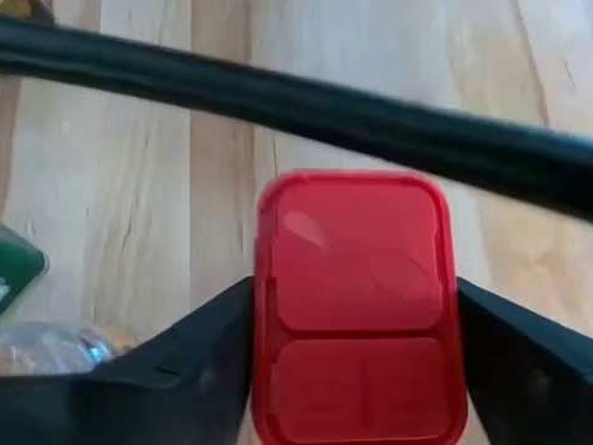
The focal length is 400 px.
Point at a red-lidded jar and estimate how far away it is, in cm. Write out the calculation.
Position in the image: (356, 297)
Opposite edges: (253, 307), (457, 307)
Apparent size = 457 - 253 = 204 px
True size: about 4.5 cm
Depth = focal length * true size / apparent size = 400 * 4.5 / 204 = 8.8 cm
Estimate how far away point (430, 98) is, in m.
0.20
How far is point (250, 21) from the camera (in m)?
0.20
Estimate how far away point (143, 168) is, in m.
0.18
